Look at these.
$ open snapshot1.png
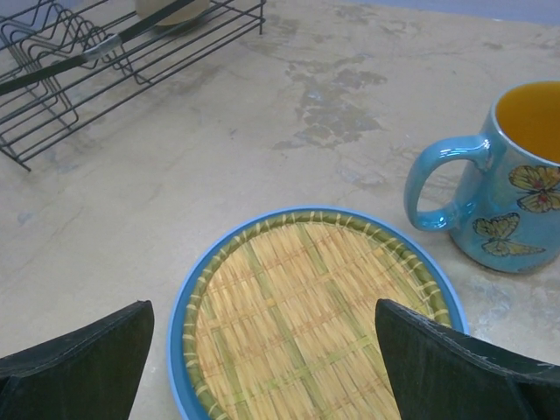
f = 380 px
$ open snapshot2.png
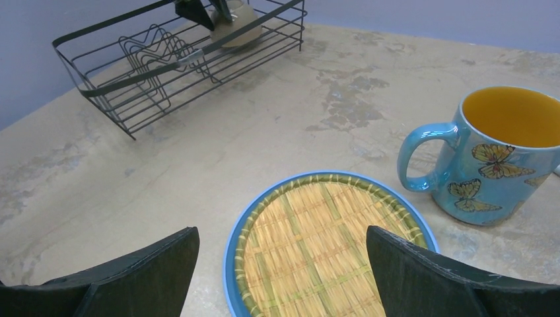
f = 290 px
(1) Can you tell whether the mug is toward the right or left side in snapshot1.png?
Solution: Right
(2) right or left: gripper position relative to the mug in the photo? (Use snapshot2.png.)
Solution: Left
